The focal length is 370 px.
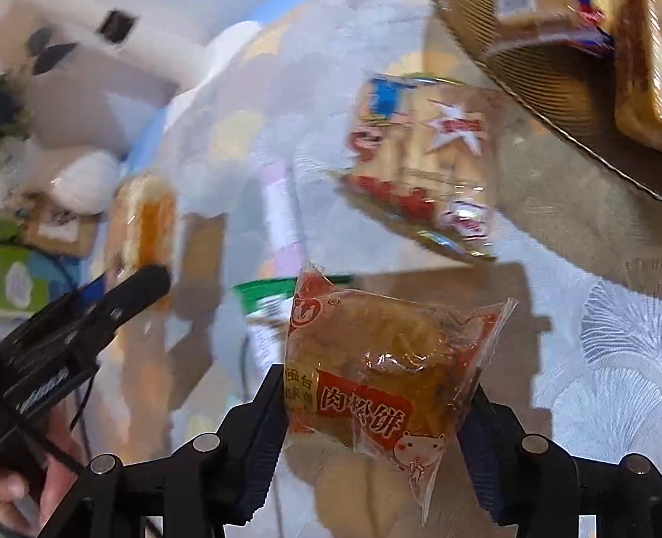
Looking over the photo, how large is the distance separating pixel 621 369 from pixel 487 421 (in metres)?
0.086

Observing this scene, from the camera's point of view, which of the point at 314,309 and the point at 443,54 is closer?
the point at 314,309

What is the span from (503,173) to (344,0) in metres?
0.198

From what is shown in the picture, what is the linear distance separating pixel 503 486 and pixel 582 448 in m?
0.094

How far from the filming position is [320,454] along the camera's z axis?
0.627ft

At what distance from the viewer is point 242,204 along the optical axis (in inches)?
10.26

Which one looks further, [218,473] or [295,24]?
[295,24]

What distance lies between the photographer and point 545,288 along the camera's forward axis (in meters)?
0.137

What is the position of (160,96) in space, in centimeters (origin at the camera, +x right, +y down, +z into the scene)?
(-23.5, -23.2, 42.0)

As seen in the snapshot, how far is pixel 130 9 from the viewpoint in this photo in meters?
0.285

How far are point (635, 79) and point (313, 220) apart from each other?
0.183 metres

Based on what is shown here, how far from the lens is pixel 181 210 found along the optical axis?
0.314m

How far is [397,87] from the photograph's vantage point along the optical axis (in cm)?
15.3

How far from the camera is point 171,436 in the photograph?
0.941 ft

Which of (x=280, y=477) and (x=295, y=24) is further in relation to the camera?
(x=295, y=24)

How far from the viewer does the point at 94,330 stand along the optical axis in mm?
145

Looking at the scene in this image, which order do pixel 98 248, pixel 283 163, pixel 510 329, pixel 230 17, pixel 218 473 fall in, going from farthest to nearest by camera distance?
1. pixel 98 248
2. pixel 230 17
3. pixel 283 163
4. pixel 510 329
5. pixel 218 473

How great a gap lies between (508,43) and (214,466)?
0.164 metres

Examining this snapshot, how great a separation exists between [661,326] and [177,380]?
332mm

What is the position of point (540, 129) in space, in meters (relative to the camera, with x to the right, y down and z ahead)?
(0.097, -0.067, 0.144)

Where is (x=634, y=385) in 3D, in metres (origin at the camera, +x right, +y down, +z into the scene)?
(0.123, 0.048, 0.106)

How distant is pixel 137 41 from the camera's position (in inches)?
10.55

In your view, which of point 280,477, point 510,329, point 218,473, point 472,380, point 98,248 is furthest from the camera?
point 98,248
